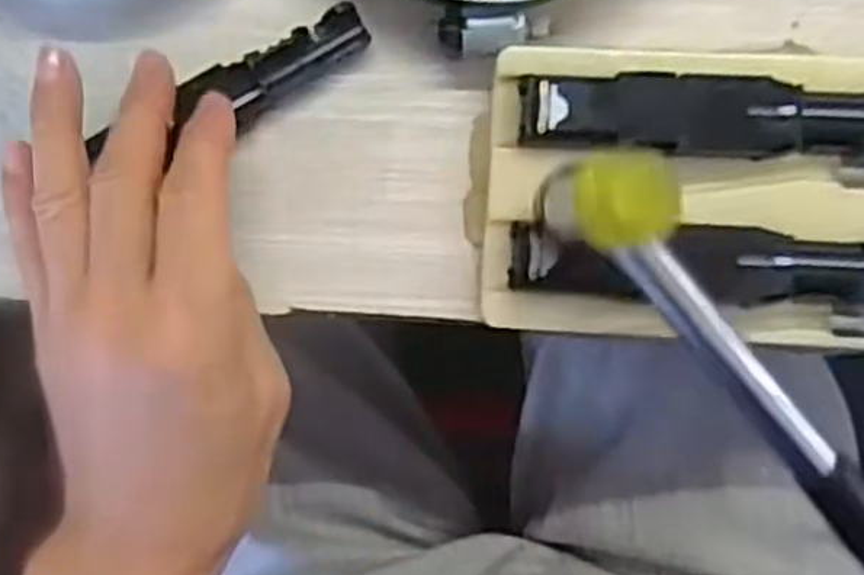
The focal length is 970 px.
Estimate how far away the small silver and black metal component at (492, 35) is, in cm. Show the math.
Endpoints: (436, 33), (548, 33)
Physical size ≈ 3.6 cm
Size in pixels = 548 - 436 = 112 px
Distance from the camera = focal length * physical size / size in pixels = 970 * 3.6 / 112 = 31.2 cm
